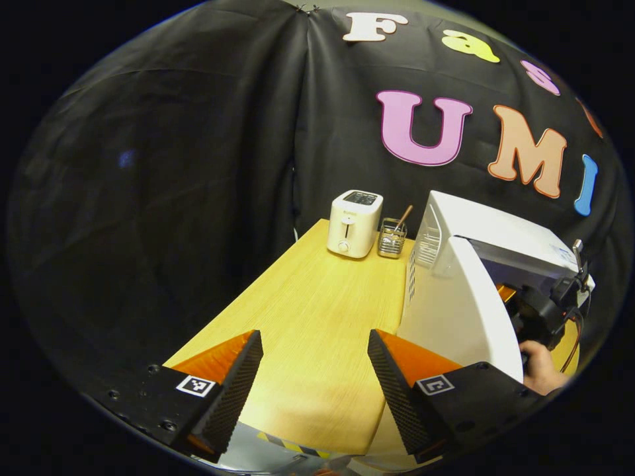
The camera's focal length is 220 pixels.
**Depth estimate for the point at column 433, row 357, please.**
About 8.8 cm

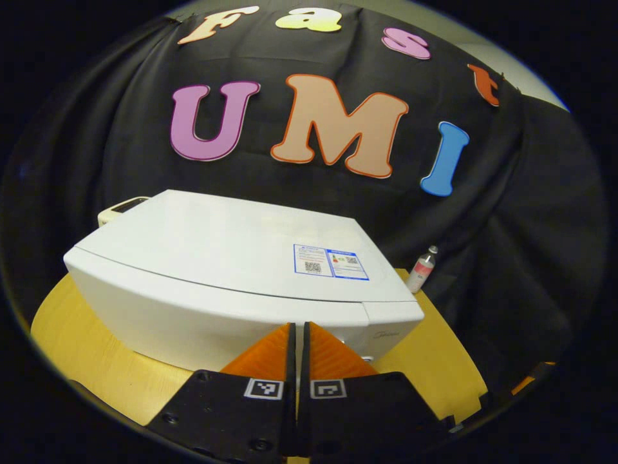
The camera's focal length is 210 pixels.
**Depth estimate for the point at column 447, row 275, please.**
About 66.1 cm

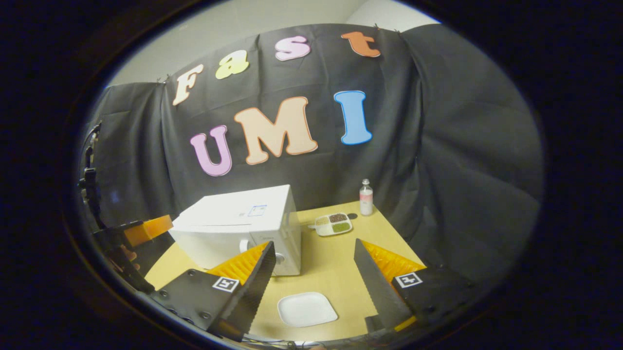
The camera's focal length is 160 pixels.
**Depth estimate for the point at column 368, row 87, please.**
About 62.7 cm

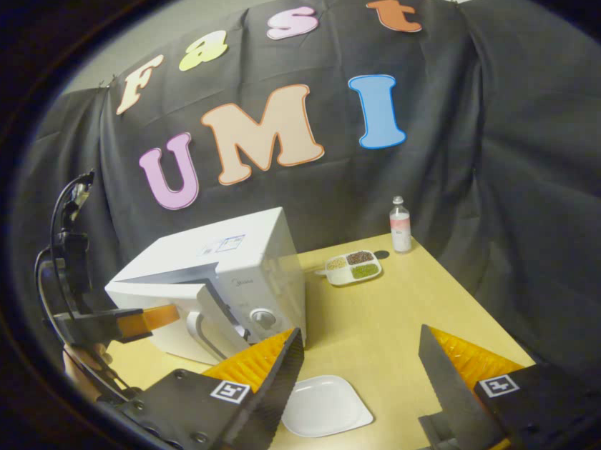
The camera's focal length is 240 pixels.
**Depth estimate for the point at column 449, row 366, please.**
About 6.8 cm

